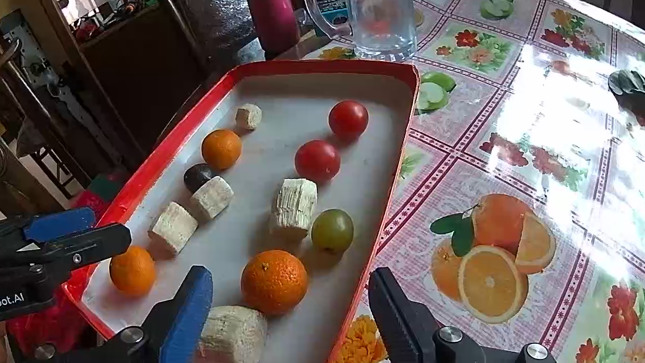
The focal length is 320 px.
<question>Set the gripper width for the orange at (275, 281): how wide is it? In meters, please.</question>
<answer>0.034 m</answer>
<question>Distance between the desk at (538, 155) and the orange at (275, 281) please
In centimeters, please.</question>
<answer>22.3 cm</answer>
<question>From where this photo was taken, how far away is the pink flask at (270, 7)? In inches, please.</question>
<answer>17.7 in</answer>
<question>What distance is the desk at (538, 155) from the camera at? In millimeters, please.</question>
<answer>196 mm</answer>
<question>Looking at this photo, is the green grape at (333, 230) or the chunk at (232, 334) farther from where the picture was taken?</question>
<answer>The green grape</answer>
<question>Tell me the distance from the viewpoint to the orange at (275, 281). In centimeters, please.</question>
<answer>15.7 cm</answer>
